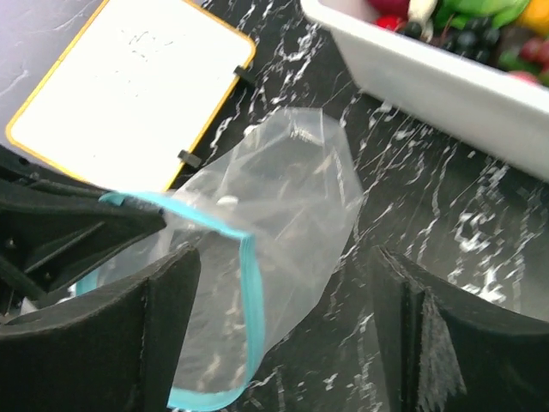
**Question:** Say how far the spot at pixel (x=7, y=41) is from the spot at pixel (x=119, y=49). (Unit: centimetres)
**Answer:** About 14.4 cm.

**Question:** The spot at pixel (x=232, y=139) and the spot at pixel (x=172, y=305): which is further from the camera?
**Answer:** The spot at pixel (x=232, y=139).

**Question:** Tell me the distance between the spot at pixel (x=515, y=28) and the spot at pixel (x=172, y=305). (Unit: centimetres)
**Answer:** About 43.3 cm.

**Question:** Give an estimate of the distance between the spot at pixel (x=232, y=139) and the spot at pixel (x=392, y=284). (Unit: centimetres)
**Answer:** About 45.2 cm.

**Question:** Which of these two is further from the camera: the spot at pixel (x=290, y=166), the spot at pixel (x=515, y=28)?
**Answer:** The spot at pixel (x=515, y=28).

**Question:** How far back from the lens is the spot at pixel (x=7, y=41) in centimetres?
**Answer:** About 52.1 cm.

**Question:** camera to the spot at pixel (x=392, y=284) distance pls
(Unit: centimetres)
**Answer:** About 11.2 cm.

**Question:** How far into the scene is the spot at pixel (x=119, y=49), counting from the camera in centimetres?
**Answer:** About 52.3 cm.

